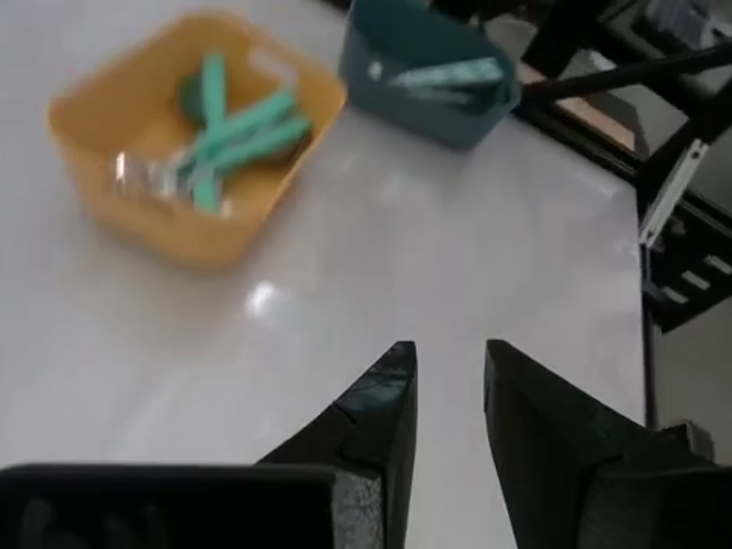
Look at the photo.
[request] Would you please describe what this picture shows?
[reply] A blurry view past two dark gripper fingers shows a yellow-orange basket holding green and clear items, and a dark teal container, on a pale shiny surface.
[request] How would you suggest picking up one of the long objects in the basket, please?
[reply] Grip it gently around its middle.
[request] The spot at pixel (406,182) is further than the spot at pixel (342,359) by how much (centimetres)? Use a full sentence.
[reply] Relative to the camera, the spot at pixel (406,182) is deeper than the spot at pixel (342,359) by 14.3 cm.
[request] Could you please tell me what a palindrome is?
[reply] A palindrome is a word or phrase that reads the same forwards and backwards.
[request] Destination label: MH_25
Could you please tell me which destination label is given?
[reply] MH_25
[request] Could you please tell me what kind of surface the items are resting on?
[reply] They are on a smooth, shiny, whitish surface.
